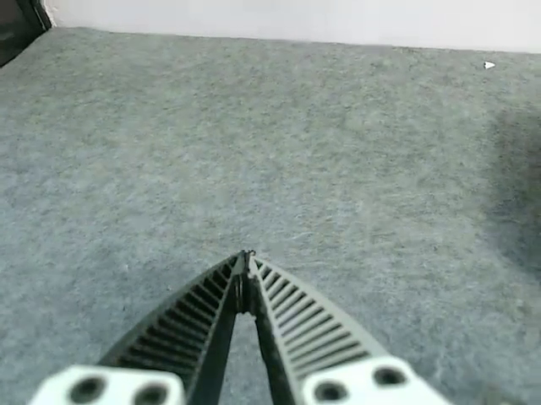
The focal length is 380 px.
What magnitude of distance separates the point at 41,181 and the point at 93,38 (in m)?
0.271

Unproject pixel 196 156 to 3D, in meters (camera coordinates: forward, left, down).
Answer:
(0.324, 0.063, -0.038)

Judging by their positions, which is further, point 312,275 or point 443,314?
point 312,275

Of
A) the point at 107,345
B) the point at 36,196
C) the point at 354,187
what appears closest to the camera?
the point at 107,345

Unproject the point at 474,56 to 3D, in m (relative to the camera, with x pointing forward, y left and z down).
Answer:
(0.387, -0.207, -0.146)

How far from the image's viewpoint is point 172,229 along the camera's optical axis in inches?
10.72

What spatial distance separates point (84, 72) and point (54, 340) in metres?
0.331

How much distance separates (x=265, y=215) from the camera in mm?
273

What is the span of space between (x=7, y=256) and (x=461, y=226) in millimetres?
313

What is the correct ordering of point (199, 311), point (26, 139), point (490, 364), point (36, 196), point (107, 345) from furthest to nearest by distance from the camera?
point (26, 139)
point (36, 196)
point (107, 345)
point (490, 364)
point (199, 311)

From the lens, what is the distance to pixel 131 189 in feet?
1.000

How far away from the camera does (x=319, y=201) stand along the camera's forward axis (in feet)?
0.908

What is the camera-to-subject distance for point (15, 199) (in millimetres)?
310

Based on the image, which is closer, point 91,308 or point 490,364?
point 490,364

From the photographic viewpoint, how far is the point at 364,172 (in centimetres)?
29.2

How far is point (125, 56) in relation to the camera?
0.460m

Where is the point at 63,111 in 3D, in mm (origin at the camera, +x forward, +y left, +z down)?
(391, 211, -91)

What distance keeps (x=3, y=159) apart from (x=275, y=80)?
0.874 ft

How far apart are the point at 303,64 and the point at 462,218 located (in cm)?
24.0

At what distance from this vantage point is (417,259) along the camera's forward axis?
23.7 centimetres

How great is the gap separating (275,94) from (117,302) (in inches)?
9.43

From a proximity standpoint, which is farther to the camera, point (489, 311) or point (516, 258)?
point (516, 258)

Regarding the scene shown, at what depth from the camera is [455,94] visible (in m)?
0.349
